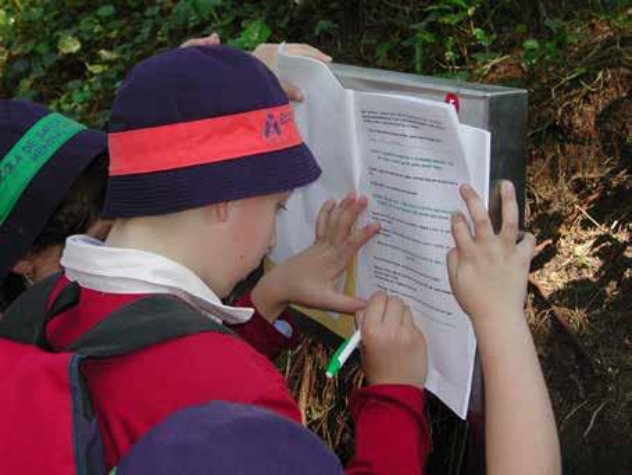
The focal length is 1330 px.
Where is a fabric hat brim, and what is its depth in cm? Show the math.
Pixel: (209, 184)
Edges: (106, 203), (317, 164)
Apparent span = sqrt((317 - 106)^2 + (203 - 164)^2) = 215 px
Physical span: about 20.3 cm
Distance = focal length * physical span / apparent span = 1330 * 20.3 / 215 = 125.6 cm
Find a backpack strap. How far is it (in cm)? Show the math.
Pixel: (143, 327)
Edges: (67, 349), (225, 327)
Apparent span = sqrt((225 - 67)^2 + (349 - 327)^2) = 160 px
Physical span: about 13.7 cm
Distance = focal length * physical span / apparent span = 1330 * 13.7 / 160 = 113.9 cm
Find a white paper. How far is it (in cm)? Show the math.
Pixel: (400, 200)
Edges: (317, 61), (464, 414)
Apparent span = sqrt((464 - 317)^2 + (414 - 61)^2) = 382 px
Physical span: about 39.0 cm
Distance = focal length * physical span / apparent span = 1330 * 39.0 / 382 = 135.8 cm
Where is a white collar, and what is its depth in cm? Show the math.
Pixel: (142, 277)
Edges: (64, 252), (253, 311)
Apparent span = sqrt((253 - 64)^2 + (311 - 252)^2) = 198 px
Physical span: about 18.4 cm
Distance = focal length * physical span / apparent span = 1330 * 18.4 / 198 = 123.6 cm
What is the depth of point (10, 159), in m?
1.527
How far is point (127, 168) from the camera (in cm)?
126.9
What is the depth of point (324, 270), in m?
1.506
